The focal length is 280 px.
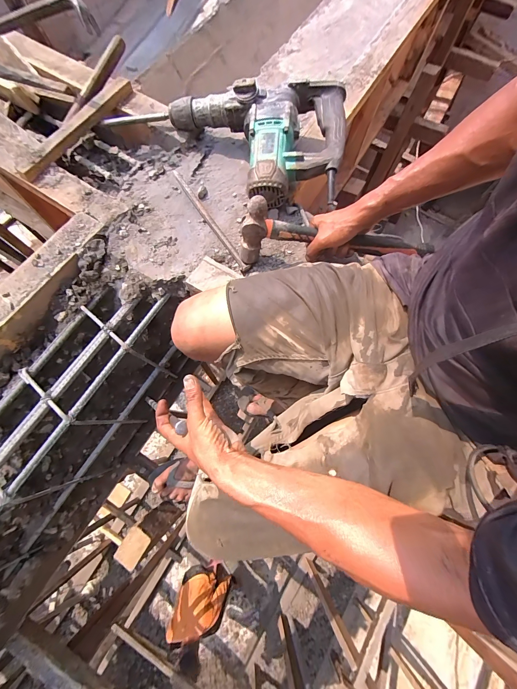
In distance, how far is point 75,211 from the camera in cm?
56.2

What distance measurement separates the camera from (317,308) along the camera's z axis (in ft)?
1.308

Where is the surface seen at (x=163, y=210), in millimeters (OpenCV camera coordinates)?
(-198, -280, 581)

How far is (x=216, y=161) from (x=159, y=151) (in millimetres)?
152

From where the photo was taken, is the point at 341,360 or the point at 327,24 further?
the point at 327,24

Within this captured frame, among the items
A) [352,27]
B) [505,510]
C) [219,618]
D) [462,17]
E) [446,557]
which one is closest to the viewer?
[505,510]

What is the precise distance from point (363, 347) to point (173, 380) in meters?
0.609

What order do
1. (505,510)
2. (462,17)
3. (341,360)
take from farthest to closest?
(462,17) > (341,360) > (505,510)

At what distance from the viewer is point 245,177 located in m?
0.622

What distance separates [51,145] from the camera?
22.56 inches

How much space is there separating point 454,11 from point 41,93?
172.7 cm

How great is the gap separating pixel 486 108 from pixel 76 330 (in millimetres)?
719

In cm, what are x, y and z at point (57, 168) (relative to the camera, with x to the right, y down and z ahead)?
(-42.4, -37.1, 58.7)

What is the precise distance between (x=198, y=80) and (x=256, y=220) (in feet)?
2.498

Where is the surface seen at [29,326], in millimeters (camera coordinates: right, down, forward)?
(-437, -35, 532)

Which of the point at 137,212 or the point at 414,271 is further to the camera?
the point at 137,212

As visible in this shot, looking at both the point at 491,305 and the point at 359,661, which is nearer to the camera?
the point at 491,305

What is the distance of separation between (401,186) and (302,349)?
0.909ft

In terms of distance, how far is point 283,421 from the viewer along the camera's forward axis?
0.494 meters

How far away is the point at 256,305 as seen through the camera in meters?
0.415

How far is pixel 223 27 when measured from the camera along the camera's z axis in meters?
0.850

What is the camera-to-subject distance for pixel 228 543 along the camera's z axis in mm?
349

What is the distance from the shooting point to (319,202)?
102.5 cm
